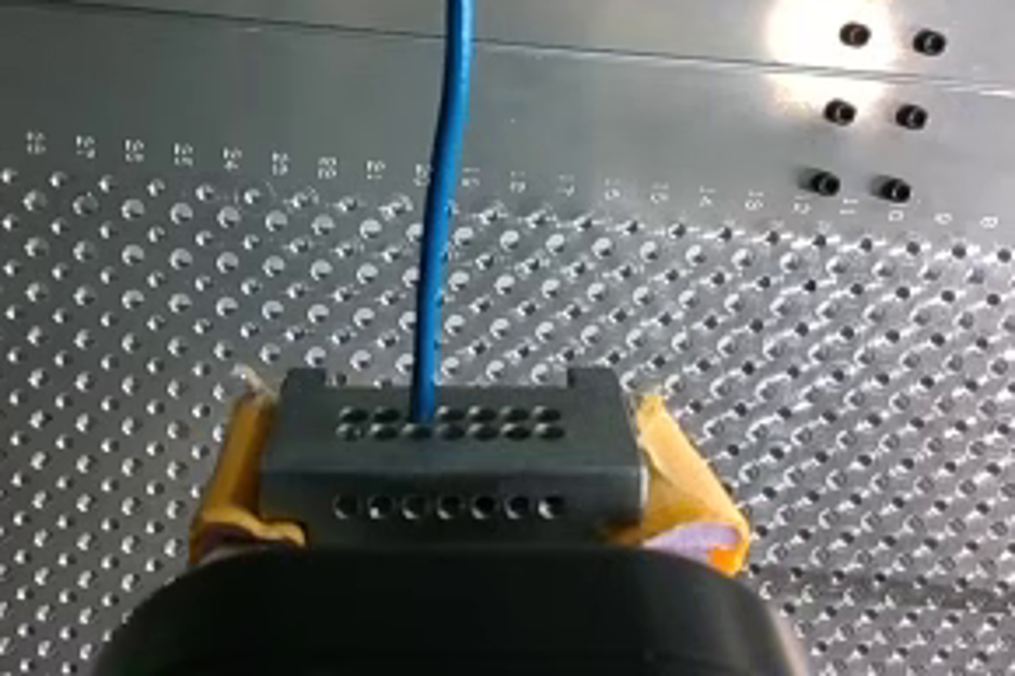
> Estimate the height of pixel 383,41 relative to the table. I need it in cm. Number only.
0.0
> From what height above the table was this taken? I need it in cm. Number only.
43.3
